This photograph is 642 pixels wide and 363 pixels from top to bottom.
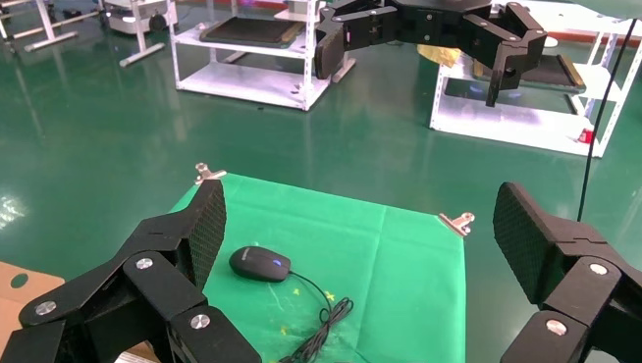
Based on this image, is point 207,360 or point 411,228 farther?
point 411,228

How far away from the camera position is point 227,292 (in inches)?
27.26

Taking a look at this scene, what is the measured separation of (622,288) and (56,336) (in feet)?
0.42

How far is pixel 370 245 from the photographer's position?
0.79 metres

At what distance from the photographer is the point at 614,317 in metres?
0.10

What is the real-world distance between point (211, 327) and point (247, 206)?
31.10 inches

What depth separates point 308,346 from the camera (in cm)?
60.6

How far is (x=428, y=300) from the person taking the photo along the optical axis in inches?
27.28

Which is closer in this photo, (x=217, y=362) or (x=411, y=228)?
(x=217, y=362)

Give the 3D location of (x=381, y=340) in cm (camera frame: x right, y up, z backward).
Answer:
(8.9, -23.4, -63.2)

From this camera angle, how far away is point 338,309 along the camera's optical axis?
0.66 metres

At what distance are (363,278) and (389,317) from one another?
8.4cm

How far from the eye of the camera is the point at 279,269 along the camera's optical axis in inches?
27.56

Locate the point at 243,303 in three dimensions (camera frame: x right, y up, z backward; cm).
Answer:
(-12.0, -19.0, -67.7)

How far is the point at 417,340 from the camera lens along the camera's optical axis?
2.078 feet

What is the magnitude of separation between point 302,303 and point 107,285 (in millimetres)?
601

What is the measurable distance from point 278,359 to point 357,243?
0.866 ft

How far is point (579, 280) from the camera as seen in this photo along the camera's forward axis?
98 millimetres

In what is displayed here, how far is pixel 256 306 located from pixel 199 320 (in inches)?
24.14

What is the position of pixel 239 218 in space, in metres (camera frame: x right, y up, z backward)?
(-0.158, -0.070, -0.837)
